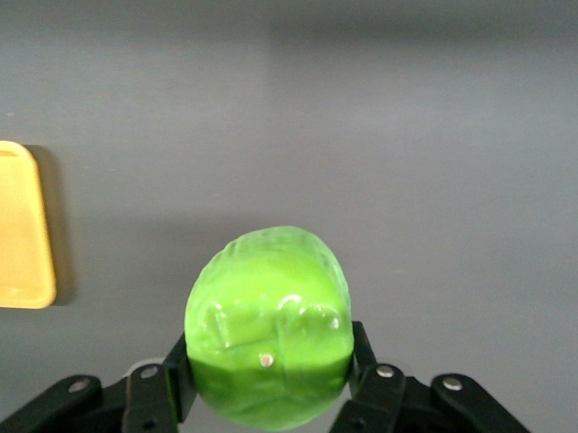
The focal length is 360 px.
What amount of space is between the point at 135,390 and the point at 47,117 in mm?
550

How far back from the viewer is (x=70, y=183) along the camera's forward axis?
535 millimetres

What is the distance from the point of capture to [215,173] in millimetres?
508

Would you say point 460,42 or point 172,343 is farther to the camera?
point 172,343

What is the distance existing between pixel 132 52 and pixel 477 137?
1.572ft

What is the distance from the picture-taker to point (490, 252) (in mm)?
492

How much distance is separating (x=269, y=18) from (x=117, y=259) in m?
0.418

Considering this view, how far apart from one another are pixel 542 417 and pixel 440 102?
20.04 inches

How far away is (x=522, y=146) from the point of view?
0.458 metres

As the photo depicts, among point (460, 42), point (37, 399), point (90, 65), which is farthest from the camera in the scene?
point (90, 65)

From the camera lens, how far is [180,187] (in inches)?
20.40

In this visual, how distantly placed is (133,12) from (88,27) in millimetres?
68

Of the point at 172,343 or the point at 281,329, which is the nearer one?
the point at 281,329

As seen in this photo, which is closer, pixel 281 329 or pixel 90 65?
pixel 281 329

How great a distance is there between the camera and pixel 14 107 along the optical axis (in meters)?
0.518

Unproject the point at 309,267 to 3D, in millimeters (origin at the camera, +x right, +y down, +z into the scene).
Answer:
(8, 19, 132)

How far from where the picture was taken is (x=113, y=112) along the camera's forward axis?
504mm

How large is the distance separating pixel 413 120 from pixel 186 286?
412 mm

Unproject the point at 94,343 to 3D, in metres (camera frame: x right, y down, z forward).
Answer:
(-0.328, 0.214, 0.595)

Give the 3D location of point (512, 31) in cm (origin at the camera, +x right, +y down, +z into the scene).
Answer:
(27.6, -22.8, 43.0)

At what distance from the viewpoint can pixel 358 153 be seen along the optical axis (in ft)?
1.580

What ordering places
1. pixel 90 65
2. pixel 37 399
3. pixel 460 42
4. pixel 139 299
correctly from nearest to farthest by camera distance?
1. pixel 37 399
2. pixel 460 42
3. pixel 90 65
4. pixel 139 299

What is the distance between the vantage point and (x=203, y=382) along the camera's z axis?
126 millimetres
